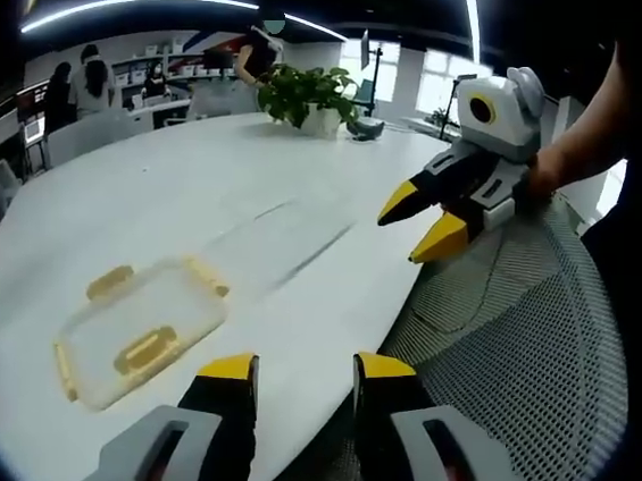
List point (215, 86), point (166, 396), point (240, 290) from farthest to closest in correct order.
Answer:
point (215, 86)
point (240, 290)
point (166, 396)

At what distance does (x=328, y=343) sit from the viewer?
7.76 inches

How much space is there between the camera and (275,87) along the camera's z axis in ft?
2.28

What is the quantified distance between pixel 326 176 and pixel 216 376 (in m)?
0.47

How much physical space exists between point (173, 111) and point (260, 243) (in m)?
3.24

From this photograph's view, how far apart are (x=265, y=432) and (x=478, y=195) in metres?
0.24

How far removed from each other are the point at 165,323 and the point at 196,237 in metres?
0.13

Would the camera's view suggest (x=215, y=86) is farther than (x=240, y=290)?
Yes

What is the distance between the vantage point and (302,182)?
0.46 m

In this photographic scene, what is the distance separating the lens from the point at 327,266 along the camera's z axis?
0.28 meters

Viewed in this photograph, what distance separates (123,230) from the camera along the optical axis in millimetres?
269

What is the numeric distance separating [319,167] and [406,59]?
20.351 ft

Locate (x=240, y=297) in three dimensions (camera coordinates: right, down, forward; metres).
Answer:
(-0.079, 0.056, 0.222)

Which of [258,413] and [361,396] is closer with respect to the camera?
[361,396]

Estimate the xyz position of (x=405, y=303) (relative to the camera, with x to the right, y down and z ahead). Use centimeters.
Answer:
(9.7, 7.2, 25.8)

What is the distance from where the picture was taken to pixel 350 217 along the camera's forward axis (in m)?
0.38

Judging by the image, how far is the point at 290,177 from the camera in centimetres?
47.6

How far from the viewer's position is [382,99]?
5156mm

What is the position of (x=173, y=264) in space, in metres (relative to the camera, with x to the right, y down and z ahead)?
(-0.170, 0.028, 0.239)

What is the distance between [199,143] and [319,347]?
0.72 meters

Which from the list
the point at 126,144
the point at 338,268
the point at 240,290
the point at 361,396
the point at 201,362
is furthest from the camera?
the point at 126,144

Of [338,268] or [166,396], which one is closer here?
[166,396]

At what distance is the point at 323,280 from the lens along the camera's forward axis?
258mm
